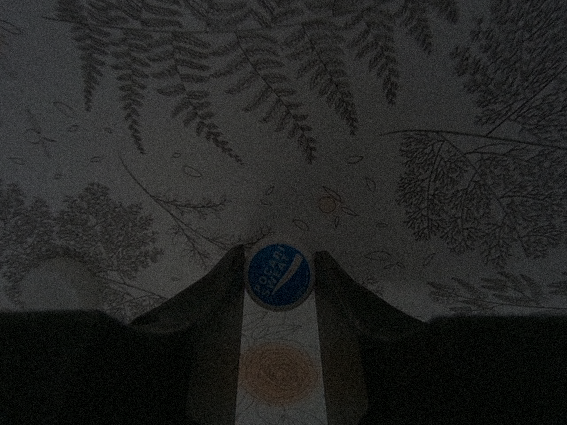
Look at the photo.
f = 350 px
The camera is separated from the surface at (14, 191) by 16.1 centimeters.
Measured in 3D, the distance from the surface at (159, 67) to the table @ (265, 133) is 4.9 centimeters.
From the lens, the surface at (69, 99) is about 14.5 centimeters away.
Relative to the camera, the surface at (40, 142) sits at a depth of 15.2 centimeters.
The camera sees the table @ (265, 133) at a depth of 14.0 centimeters.
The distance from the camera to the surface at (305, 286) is 13.6 centimeters.
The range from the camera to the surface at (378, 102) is 13.1 centimeters.
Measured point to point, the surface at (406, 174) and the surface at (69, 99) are 14.2 centimeters apart.
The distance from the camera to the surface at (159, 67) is 13.6 centimeters.
